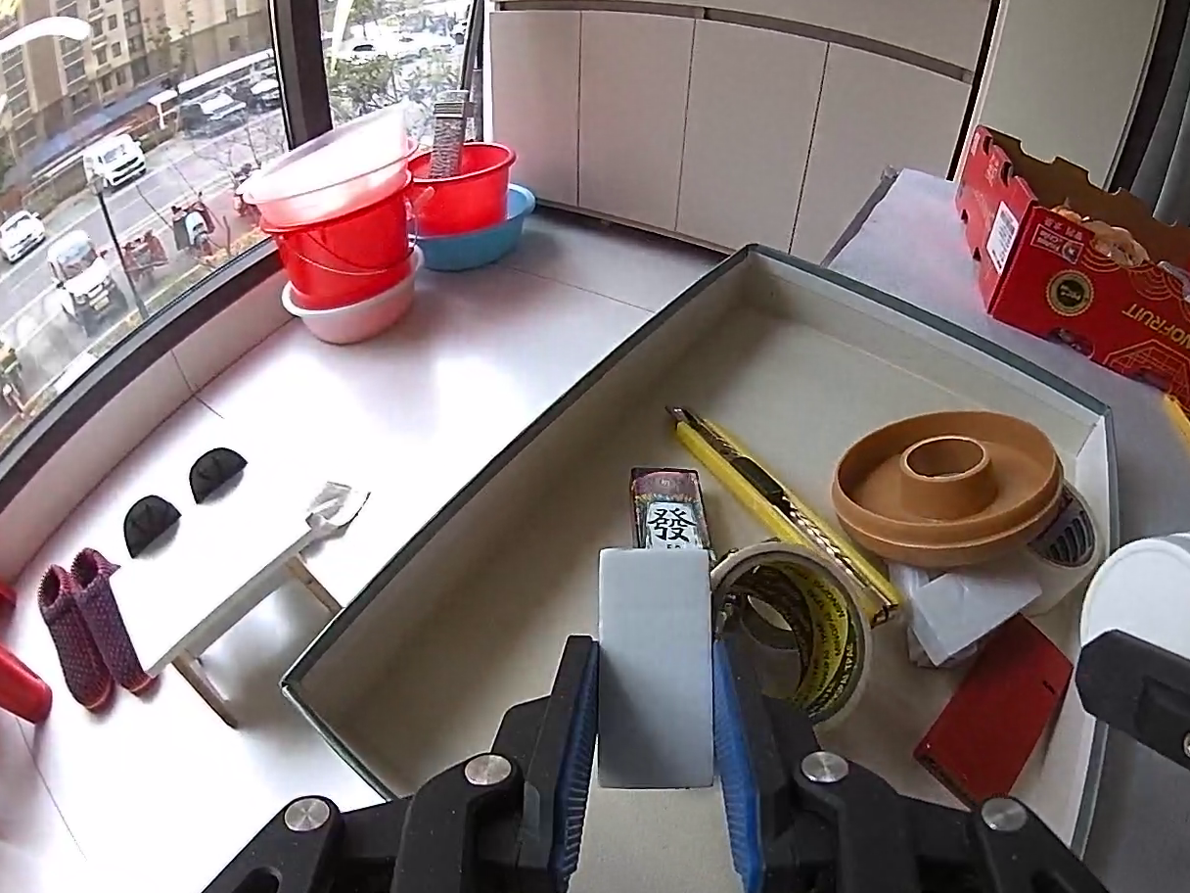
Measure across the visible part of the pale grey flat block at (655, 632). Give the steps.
True size ≈ 5.1 cm
Endpoints: (655, 546), (655, 789)
Size in pixels = 789 - 546 = 243 px
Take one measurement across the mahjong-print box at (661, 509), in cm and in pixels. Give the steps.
True size ≈ 2.4 cm
Endpoints: (631, 509), (705, 509)
Size in pixels = 705 - 631 = 74 px
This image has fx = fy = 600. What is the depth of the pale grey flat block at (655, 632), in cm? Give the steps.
Distance = focal length × true size / size in pixels = 600 × 5.1 / 243 = 12.6 cm
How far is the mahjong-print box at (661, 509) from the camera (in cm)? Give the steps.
Distance = focal length × true size / size in pixels = 600 × 2.4 / 74 = 19.5 cm
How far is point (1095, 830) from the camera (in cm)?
14.0
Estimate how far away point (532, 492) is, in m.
0.200
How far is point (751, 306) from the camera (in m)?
0.299
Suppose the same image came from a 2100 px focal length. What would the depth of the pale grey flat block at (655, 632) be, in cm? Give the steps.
Distance = focal length × true size / size in pixels = 2100 × 5.1 / 243 = 44.1 cm
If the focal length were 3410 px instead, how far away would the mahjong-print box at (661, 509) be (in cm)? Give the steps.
Distance = focal length × true size / size in pixels = 3410 × 2.4 / 74 = 110.6 cm
